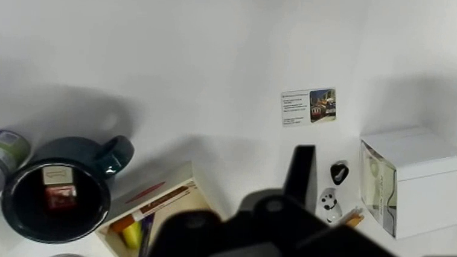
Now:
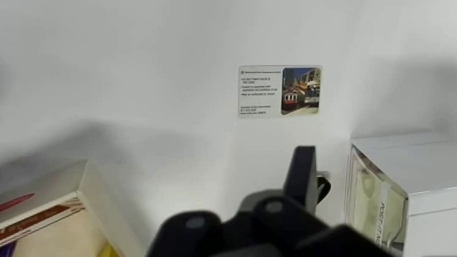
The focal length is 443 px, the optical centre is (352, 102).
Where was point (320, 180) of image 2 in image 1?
[339, 167]
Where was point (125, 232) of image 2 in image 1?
[217, 205]
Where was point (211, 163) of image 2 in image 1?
[267, 158]
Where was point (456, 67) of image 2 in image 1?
[434, 78]
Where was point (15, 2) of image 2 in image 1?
[148, 66]
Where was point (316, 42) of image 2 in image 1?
[330, 71]
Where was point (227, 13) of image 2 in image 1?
[271, 59]
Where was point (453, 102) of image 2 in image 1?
[434, 104]
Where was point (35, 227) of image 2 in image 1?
[167, 202]
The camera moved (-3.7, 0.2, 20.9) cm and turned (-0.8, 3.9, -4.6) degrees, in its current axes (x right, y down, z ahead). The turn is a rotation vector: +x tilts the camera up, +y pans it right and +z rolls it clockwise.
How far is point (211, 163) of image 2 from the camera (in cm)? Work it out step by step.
In image 1: (267, 158)
Lens distortion: small
Without the rotation = (267, 158) rotated by (0.8, -3.9, 4.6) degrees = (231, 144)
Parallax in x = 231 - 211 = 20 px
Pixels from centre = 231 - 352 = -121 px
Depth = (focal length × move right - pixels from centre × move ahead) / parallax = (443 × (-3.7) - (-121) × 20.9) / 20 = (-1639.1 - (-2528.9)) / 20 = 889.8 / 20 = 44.5 cm
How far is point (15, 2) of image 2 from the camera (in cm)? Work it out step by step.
In image 1: (148, 66)
Lens distortion: small
Without the rotation = (148, 66) rotated by (0.8, -3.9, 4.6) degrees = (114, 40)
Parallax in x = 114 - 15 = 99 px
Pixels from centre = 114 - 352 = -238 px
Depth = (focal length × move right - pixels from centre × move ahead) / parallax = (443 × (-3.7) - (-238) × 20.9) / 99 = (-1639.1 - (-4974.2)) / 99 = 3335.1 / 99 = 33.7 cm
